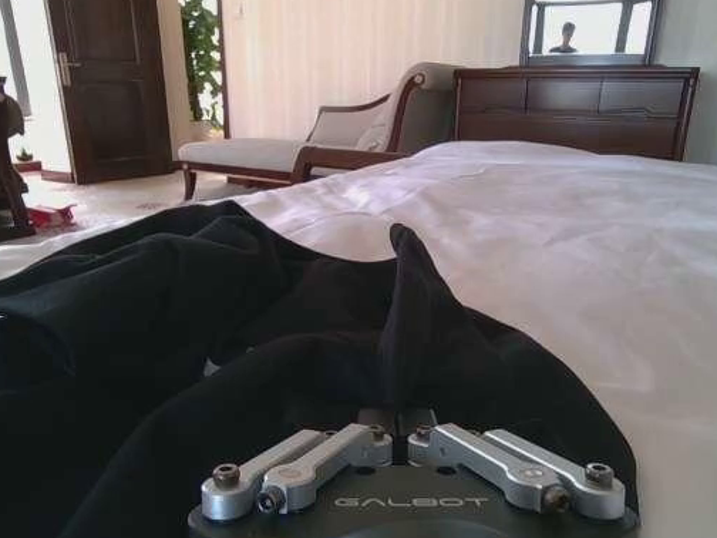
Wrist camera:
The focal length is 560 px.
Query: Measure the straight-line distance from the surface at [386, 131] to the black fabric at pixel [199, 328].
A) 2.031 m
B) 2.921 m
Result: B
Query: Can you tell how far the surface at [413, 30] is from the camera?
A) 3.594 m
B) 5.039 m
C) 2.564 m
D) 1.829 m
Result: A
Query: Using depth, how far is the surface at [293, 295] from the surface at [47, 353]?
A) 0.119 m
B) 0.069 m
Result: A
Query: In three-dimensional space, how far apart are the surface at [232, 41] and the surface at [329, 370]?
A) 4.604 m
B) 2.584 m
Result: A
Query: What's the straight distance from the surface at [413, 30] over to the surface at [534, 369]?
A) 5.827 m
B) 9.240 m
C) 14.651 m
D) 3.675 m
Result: D
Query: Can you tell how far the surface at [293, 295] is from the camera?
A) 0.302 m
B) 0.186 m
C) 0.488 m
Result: A
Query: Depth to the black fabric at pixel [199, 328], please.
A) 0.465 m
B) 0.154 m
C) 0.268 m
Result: C
